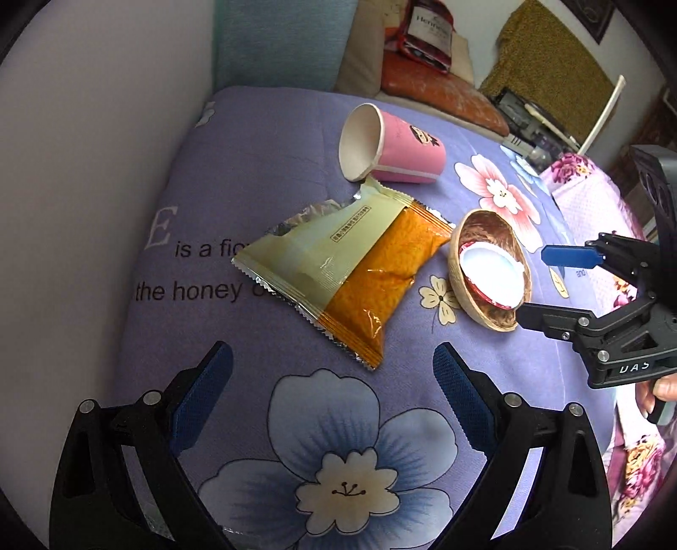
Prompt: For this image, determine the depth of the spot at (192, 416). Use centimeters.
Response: 6.8 centimeters

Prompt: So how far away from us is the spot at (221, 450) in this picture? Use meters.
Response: 0.114 meters

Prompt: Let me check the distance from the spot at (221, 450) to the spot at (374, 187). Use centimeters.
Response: 21.7 centimeters

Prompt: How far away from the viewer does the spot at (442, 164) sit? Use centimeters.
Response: 21.5 centimeters

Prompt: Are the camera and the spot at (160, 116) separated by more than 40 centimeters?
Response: no

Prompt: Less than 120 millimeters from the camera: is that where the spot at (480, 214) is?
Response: no

